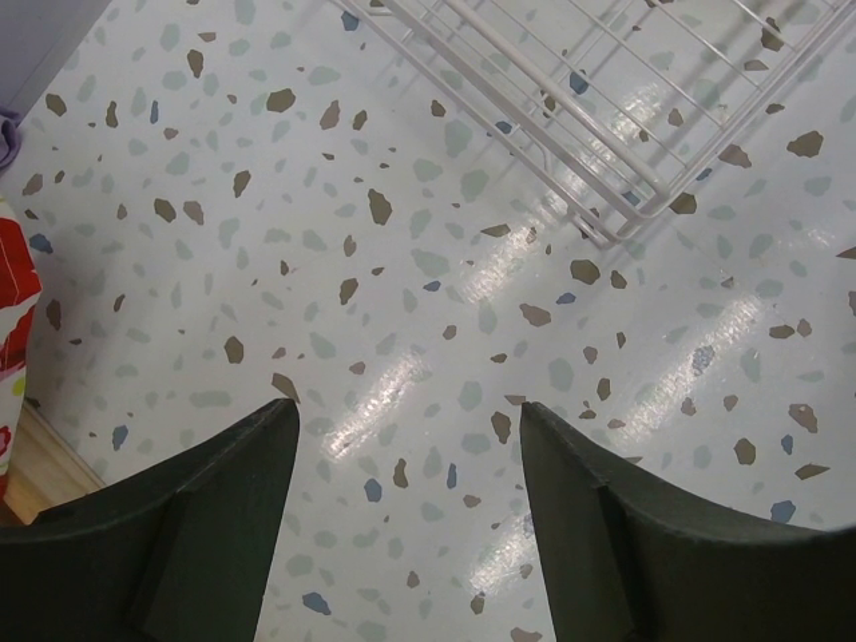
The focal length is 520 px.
Should the hand be moved left or right to match up with the dish rack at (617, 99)?
a) left
b) right
Answer:
b
if the hand moves 400 mm straight ahead, does it still fall short of the dish rack
a) No
b) Yes
Answer:
a
